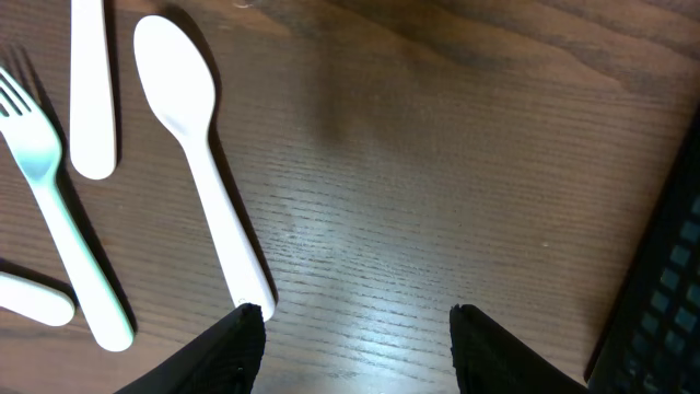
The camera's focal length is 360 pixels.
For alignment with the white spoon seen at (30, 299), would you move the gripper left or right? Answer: left
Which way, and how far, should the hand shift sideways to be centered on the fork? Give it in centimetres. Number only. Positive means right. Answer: -16.1
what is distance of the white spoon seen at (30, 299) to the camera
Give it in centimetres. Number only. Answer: 19.9
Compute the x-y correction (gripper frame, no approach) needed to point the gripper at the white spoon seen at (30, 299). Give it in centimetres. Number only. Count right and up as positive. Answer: [-18.2, -6.7]
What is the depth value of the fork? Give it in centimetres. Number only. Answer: 17.5
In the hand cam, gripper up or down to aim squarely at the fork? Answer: up
